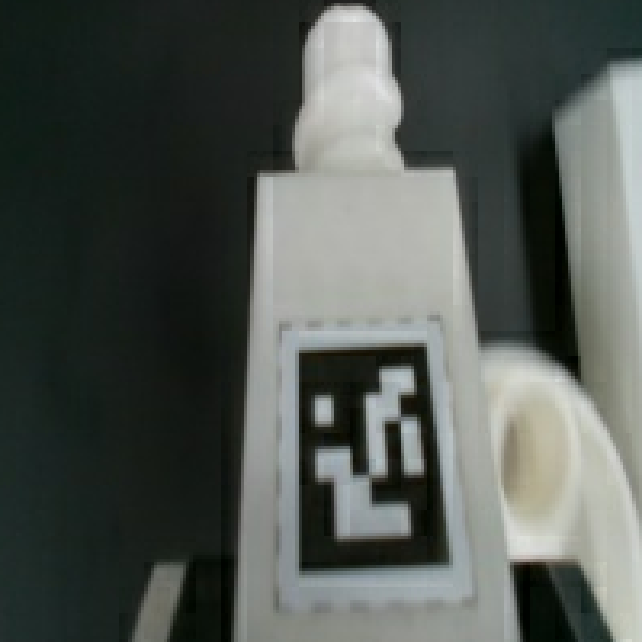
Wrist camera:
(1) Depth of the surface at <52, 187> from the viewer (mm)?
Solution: The camera is 153 millimetres from the surface at <52, 187>.
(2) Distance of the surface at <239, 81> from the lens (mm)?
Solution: Looks like 170 millimetres.
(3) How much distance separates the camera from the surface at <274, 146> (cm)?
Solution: Depth: 17 centimetres.
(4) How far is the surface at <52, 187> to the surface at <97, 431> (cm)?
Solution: About 4 centimetres apart.
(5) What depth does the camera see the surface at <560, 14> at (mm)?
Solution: It's roughly 203 millimetres from the lens.
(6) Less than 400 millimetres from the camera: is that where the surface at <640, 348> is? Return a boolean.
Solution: True
